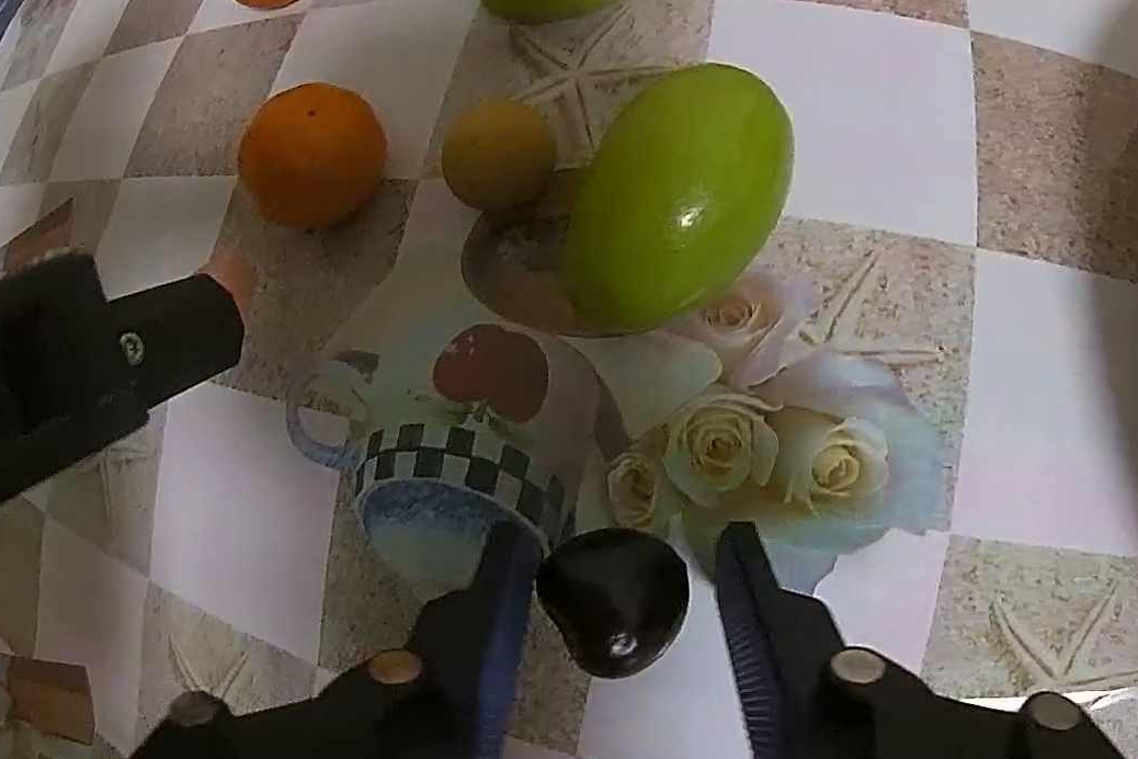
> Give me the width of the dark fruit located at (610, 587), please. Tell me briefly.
Approximately 2.5cm.
